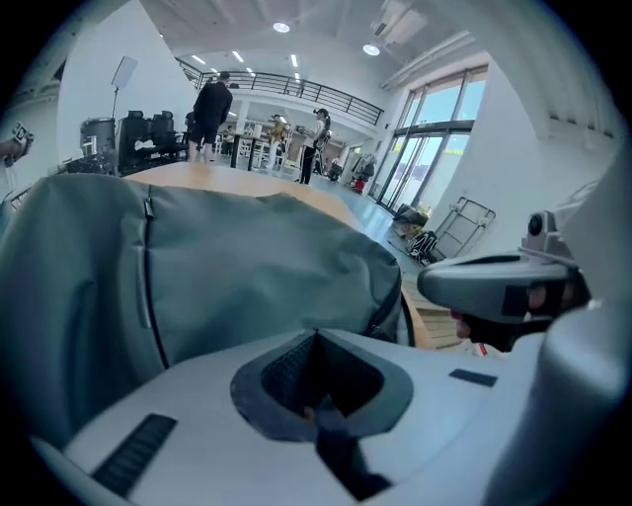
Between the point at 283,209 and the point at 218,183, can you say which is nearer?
the point at 283,209

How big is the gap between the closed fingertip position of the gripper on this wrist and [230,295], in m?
0.083

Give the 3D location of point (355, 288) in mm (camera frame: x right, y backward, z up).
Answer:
(42, -150, -35)

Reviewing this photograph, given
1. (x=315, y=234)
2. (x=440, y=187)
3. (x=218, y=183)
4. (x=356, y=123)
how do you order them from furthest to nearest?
(x=356, y=123) > (x=440, y=187) > (x=218, y=183) > (x=315, y=234)

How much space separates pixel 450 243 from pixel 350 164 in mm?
4366

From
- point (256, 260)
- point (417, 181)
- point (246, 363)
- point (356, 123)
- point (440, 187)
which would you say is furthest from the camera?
point (356, 123)

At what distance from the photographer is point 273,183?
0.616 metres

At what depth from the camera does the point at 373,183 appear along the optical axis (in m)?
4.502

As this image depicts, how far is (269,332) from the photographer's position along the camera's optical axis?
0.114 m

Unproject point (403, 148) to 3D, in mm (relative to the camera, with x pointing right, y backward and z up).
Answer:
(2529, -3350, 3021)

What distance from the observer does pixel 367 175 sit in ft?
14.376

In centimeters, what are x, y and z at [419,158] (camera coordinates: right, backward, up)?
(261.3, -289.2, 240.2)

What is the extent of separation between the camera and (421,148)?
9.237 feet

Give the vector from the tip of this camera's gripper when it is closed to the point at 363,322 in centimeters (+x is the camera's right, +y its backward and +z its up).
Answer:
(3.9, -2.2, -1.2)

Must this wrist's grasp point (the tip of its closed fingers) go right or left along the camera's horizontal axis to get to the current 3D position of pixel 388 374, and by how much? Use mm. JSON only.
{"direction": "right", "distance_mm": 23}

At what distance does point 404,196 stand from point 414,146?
146.7 centimetres

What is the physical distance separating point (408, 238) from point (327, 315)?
8.620 ft

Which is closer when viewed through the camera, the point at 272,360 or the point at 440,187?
the point at 272,360

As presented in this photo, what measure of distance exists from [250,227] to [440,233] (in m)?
2.462

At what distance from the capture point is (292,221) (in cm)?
20.9

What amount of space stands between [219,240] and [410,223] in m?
2.925

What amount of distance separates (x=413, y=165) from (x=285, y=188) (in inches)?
163.66

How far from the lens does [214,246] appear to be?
13.7 cm

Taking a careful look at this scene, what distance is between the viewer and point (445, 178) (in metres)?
2.159

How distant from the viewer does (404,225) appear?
2.423 meters

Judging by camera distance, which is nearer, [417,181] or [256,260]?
[256,260]

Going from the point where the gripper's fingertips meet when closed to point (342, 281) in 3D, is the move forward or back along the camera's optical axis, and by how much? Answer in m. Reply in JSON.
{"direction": "forward", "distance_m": 0.044}
